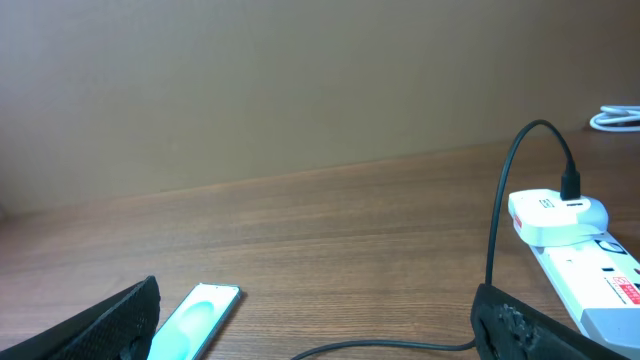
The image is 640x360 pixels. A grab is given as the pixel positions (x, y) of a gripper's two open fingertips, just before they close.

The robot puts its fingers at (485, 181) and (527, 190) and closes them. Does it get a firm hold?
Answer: Yes

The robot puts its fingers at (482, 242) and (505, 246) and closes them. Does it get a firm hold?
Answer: No

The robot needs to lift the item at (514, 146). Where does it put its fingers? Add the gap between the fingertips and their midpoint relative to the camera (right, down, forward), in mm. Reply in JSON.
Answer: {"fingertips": [[486, 189], [519, 192]], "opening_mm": 32, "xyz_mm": [202, 13, 350]}

